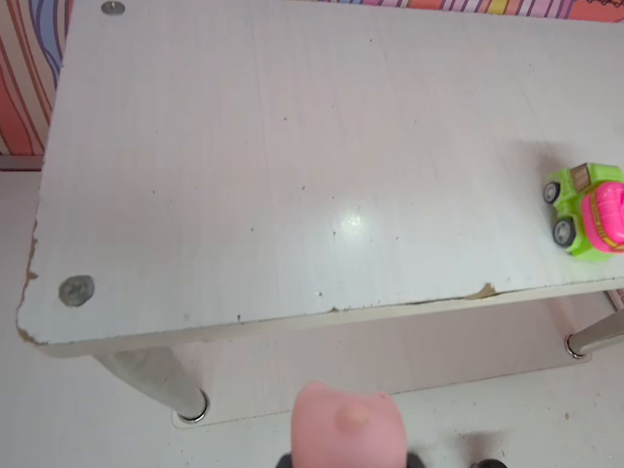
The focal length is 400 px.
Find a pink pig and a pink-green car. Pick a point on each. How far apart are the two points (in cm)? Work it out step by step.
Pink pig: at (347, 431), depth ≈ 8.2 cm
Pink-green car: at (602, 227), depth ≈ 18.2 cm
Gap across the image ≈ 12.4 cm
Depth gap = 18.2 - 8.2 = 10.0 cm
Distance = √(gap across the image² + depth gap²) = √(12.4² + 10.0²) = 15.9 cm
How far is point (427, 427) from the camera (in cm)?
49.7
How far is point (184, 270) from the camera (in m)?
0.164
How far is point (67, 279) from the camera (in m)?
0.154
